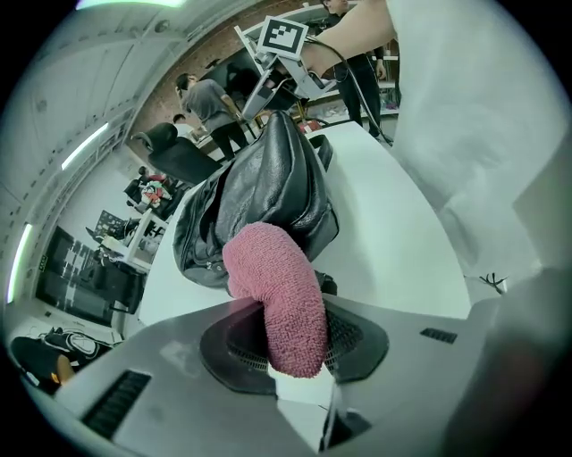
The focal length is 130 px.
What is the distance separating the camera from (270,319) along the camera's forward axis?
7.7 cm

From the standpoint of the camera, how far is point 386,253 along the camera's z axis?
5.91 inches

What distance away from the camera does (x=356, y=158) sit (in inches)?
10.00

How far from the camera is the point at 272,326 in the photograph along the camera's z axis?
75 mm

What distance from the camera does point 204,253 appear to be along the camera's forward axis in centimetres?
20.7

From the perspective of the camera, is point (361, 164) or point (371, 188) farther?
point (361, 164)

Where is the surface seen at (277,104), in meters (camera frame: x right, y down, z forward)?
(-0.023, -0.241, 0.211)

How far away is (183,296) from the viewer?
23.6cm

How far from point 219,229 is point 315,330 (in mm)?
146

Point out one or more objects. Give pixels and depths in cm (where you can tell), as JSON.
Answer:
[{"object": "cloth", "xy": [278, 294], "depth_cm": 8.0}, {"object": "backpack", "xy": [259, 192]}]

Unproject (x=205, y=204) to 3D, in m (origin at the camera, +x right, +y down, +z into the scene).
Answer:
(-0.207, -0.055, 0.300)

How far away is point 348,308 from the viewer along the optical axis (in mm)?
73

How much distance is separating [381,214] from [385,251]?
57 mm

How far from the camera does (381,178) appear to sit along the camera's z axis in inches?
8.15

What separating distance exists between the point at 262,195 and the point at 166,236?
546mm

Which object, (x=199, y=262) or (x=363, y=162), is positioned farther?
(x=363, y=162)

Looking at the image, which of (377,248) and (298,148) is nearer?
(298,148)

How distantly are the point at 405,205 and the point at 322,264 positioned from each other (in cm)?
15.6
